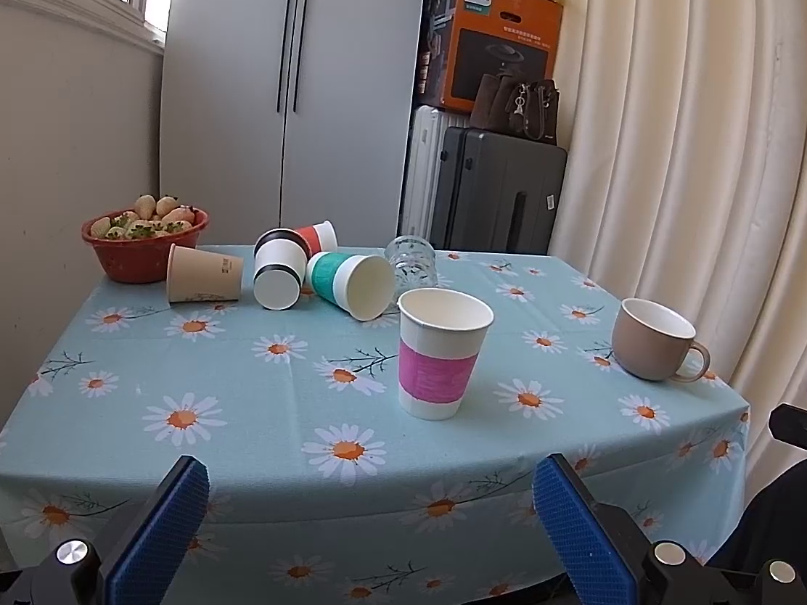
- Is `depth(the red cup located at (x=319, y=233)) - depth(the waxy pink-banded paper cup located at (x=440, y=357))` positive or negative?
A) positive
B) negative
- A
- A card covers exactly one half of the image, right or left. Which half must it be if the black-and-white cup located at (x=275, y=272) is hidden?
A) left
B) right
- A
- From the viewpoint of someone looking back toward the camera, is the waxy pink-banded paper cup located at (x=440, y=357) left of the kraft cup located at (x=202, y=274)?
A) yes
B) no
- A
- Suppose the red cup located at (x=319, y=233) were placed in the waxy pink-banded paper cup located at (x=440, y=357)'s spot. Would it appear smaller in the camera image than it does now?
A) yes
B) no
- B
- To back away from the kraft cup located at (x=202, y=274), should the gripper move toward the right or left side of the image?
A) left
B) right
- B
- For an arm entering from the left edge of the camera's view, which of the black-and-white cup located at (x=275, y=272) or the waxy pink-banded paper cup located at (x=440, y=357) is first in line?
A) the waxy pink-banded paper cup
B) the black-and-white cup
- B
